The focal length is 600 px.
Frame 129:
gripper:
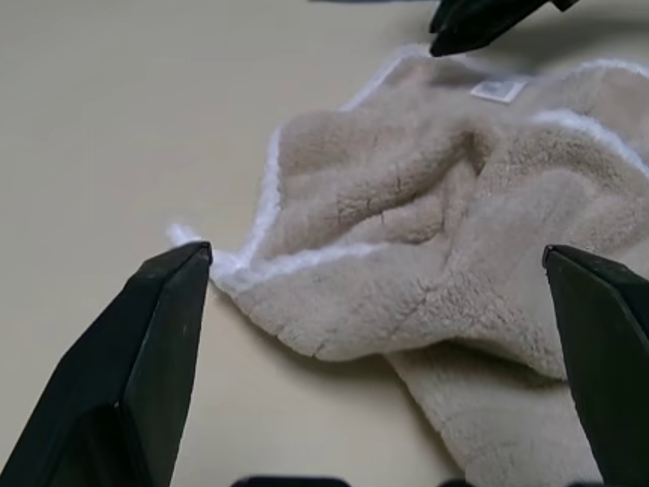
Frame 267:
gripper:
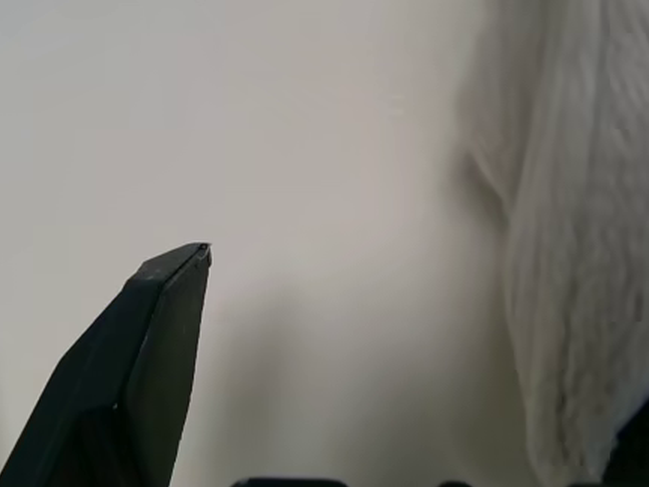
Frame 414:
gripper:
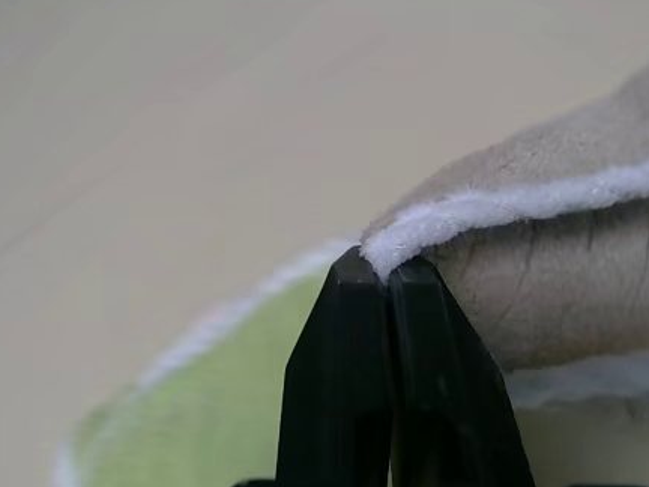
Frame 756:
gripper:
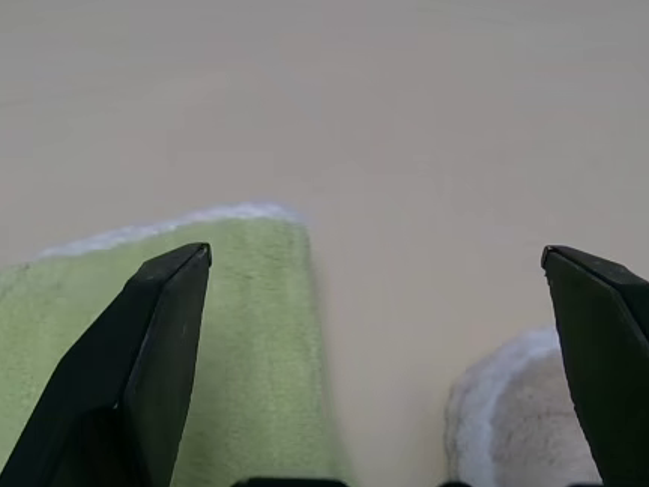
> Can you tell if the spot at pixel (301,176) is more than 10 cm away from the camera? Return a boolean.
True
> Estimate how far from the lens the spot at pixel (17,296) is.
17.4 cm
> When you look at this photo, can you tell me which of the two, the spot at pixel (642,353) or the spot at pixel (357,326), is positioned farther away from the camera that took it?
The spot at pixel (357,326)
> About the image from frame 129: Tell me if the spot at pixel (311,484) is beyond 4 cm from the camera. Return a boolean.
True
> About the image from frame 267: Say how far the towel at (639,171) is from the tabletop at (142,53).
22.4 cm
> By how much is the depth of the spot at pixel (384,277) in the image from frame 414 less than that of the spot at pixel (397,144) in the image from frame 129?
18.4 cm
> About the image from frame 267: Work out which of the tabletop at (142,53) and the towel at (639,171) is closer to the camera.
The towel
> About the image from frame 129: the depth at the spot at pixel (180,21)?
52.9 cm
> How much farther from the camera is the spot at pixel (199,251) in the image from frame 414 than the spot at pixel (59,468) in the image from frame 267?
22.6 cm
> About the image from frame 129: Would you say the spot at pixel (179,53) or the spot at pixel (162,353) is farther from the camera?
The spot at pixel (179,53)
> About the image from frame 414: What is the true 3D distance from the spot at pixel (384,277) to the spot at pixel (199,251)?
19.9 cm
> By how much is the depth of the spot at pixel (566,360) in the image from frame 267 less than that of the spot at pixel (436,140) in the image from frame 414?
16.0 cm
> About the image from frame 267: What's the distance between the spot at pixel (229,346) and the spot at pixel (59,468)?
10.2 cm
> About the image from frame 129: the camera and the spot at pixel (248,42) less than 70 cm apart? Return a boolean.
True
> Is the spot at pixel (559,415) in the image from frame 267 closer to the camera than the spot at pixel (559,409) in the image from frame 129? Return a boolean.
True
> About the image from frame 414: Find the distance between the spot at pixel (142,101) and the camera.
39.3 cm
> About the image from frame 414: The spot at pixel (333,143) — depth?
28.7 cm
